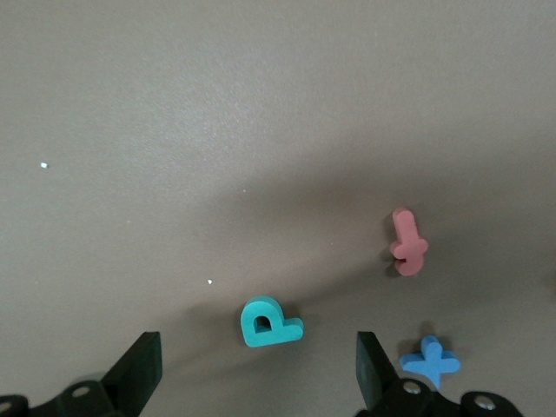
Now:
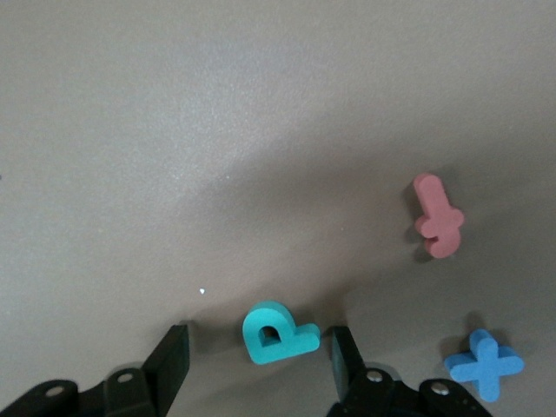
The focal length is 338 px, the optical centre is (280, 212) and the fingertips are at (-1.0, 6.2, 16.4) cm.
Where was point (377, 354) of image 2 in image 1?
[347, 348]
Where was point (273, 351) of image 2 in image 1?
[264, 337]
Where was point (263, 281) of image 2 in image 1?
[262, 279]
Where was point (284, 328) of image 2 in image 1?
[275, 319]
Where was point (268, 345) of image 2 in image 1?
[261, 332]
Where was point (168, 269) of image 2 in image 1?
[183, 261]
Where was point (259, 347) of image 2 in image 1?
[252, 333]
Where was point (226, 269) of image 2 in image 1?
[232, 266]
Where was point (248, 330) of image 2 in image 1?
[244, 318]
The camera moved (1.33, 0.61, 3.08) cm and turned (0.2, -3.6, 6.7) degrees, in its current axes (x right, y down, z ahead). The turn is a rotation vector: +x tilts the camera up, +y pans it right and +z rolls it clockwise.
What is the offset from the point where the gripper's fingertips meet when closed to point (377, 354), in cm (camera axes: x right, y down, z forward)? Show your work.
Match in image 1: (347, 348)
Lens distortion: small, but the point shifts too little to triangulate reliably
Depth ≈ 15.1 cm
Right of the camera = (x - centre x) × depth / focal length = (377 - 280) × 15.1 / 338 = 4.3 cm
Down from the camera = (y - centre y) × depth / focal length = (354 - 212) × 15.1 / 338 = 6.3 cm
From the fingertips = (right, down, depth) - fingertips = (4.3, 6.3, 15.1) - (-1.0, 6.2, 16.4) = (5.3, 0.1, -1.3) cm
Would the fingertips close on that exact spot? no
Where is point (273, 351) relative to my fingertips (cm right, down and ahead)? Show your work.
Match in image 1: (264, 337)
Lens distortion: small
Without the rotation = (264, 337) rotated by (-0.2, 3.6, -6.7) degrees = (300, 338)
Disparity in x = 300 - 273 = 27 px
Pixels from centre = 300 - 280 = 20 px
Depth = (focal length × move right - pixels from centre × move ahead) / disparity = (338 × 1.33 - 20 × 3.08) / 27 = (449.54 - 61.6) / 27 = 387.94 / 27 = 14.4 cm
Right of the camera = (x - centre x) × depth / focal length = (273 - 280) × 14.4 / 338 = -0.3 cm
Down from the camera = (y - centre y) × depth / focal length = (351 - 212) × 14.4 / 338 = 5.9 cm
From the fingertips = (right, down, depth) - fingertips = (-0.3, 5.9, 14.4) - (-1.0, 6.2, 16.4) = (0.7, -0.3, -2.0) cm
Would the fingertips close on that exact spot? yes
